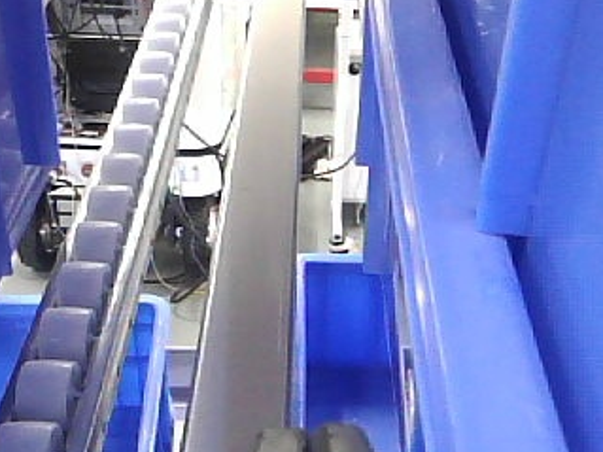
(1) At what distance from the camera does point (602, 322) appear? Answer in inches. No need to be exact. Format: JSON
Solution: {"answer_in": 6}
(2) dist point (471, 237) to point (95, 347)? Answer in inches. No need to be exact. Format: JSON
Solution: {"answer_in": 10}
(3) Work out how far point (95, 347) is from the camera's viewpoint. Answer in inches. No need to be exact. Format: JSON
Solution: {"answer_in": 16}
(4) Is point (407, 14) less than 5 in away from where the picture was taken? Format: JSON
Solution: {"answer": false}
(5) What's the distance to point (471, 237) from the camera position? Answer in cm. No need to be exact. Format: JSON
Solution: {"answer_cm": 19}
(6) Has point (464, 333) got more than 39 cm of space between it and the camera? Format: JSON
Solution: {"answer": false}
